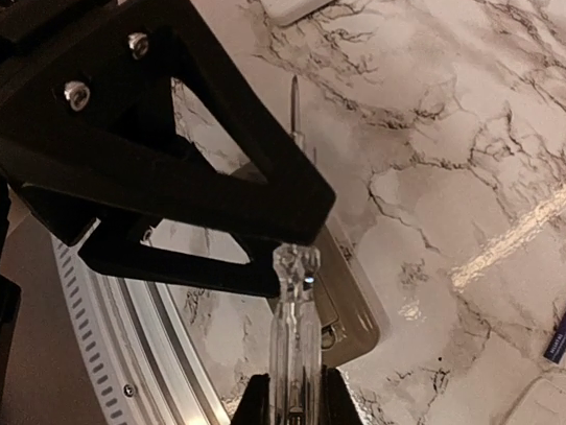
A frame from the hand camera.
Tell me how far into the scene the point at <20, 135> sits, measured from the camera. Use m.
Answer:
around 0.059 meters
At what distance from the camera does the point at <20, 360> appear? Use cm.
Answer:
around 32.2 centimeters
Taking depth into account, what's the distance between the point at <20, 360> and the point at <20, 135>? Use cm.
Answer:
around 41.4 centimeters
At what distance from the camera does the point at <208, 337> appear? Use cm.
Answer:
around 22.7 centimeters
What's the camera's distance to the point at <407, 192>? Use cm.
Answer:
around 19.5 centimeters
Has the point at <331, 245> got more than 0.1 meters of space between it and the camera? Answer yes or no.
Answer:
yes
